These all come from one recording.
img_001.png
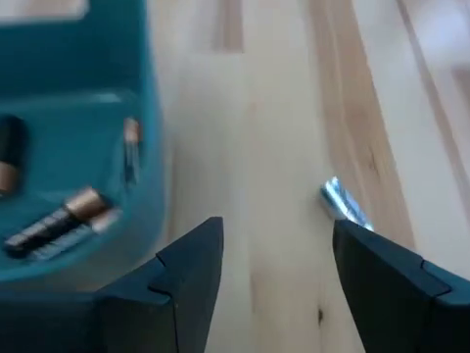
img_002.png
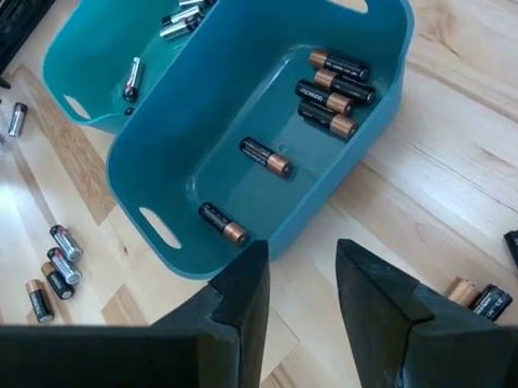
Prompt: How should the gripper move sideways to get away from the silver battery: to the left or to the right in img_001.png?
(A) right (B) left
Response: B

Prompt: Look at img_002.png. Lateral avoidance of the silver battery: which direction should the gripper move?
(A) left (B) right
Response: B

